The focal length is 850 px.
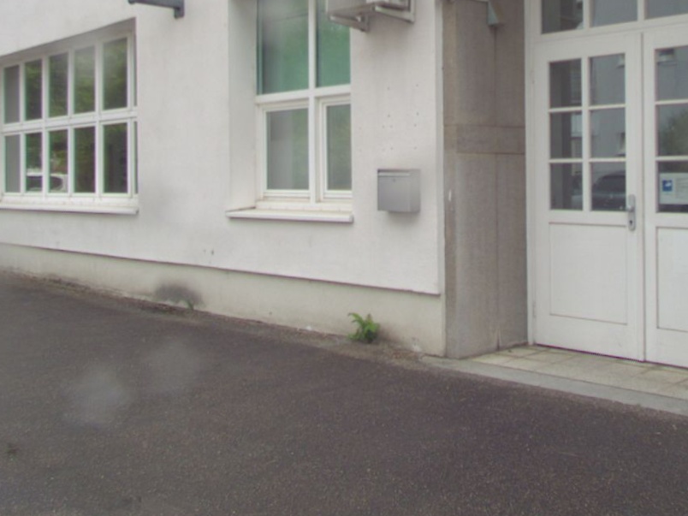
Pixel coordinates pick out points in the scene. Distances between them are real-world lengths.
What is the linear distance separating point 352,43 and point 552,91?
183 centimetres

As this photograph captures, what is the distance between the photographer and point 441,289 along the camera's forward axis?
20.9 feet

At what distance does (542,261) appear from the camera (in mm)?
6719

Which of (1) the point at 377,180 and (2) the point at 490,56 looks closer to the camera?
(2) the point at 490,56

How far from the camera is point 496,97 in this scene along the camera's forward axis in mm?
6429

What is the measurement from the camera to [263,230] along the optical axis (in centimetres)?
792

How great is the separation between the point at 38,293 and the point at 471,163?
6.47 metres

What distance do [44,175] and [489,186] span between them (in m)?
7.77

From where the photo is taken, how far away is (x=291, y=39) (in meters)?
8.45

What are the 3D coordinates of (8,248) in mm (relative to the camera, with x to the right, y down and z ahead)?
(-4820, -148, 12439)

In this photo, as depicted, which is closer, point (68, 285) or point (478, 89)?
point (478, 89)

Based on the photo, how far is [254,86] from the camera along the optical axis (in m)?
8.32

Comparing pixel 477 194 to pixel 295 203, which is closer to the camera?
pixel 477 194

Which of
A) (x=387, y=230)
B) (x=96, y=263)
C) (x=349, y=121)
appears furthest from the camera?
(x=96, y=263)

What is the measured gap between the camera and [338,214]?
7.49 m

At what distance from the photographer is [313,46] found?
822 cm

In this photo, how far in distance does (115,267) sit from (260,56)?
3.26m

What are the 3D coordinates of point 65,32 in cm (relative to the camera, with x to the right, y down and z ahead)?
(-351, -276, 1064)

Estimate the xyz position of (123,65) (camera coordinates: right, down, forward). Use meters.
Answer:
(-3.24, -2.74, 12.41)

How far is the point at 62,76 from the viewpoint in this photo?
13.7 m

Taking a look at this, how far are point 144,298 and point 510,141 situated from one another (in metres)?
4.85

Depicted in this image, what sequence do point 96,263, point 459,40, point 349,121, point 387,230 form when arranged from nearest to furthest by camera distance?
point 459,40
point 387,230
point 349,121
point 96,263

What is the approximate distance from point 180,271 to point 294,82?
2301mm
